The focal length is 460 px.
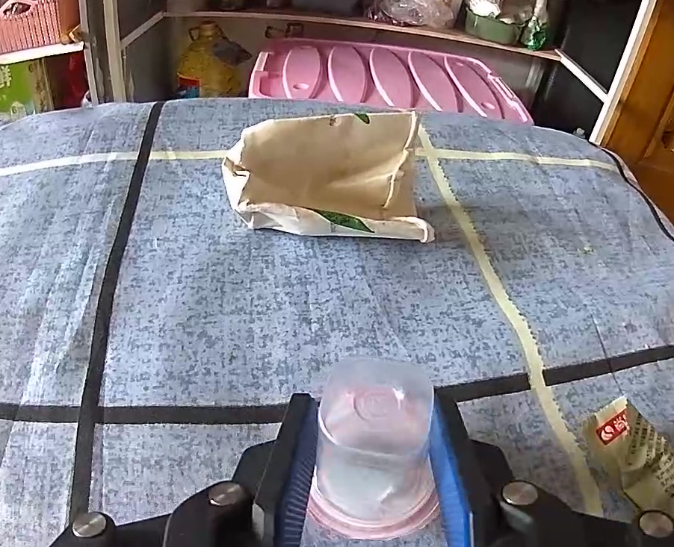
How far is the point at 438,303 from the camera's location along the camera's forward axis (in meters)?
0.19

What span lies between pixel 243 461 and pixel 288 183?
12.7 cm

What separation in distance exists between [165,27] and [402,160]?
108.4cm

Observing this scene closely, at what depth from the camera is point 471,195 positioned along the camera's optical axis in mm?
247

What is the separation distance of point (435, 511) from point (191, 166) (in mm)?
208

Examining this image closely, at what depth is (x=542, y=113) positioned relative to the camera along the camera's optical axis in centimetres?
114.5

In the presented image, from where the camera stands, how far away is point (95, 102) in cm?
77.4

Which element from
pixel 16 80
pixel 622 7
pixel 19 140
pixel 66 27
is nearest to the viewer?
pixel 19 140

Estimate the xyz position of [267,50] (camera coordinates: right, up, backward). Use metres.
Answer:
(-0.158, 0.483, -0.907)

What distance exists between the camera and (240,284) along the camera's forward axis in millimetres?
187

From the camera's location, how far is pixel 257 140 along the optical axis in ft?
0.61

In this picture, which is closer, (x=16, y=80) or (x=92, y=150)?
(x=92, y=150)

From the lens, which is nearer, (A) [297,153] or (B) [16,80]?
(A) [297,153]

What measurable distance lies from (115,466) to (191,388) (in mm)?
39

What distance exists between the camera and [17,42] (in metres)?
0.65

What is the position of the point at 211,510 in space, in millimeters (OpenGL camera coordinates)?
(-24, -43, -74)

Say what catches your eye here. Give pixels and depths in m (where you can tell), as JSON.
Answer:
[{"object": "crumpled paper bag", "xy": [325, 180], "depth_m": 0.200}, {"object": "upturned clear plastic cup", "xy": [373, 448]}]

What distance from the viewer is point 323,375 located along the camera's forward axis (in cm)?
16.1
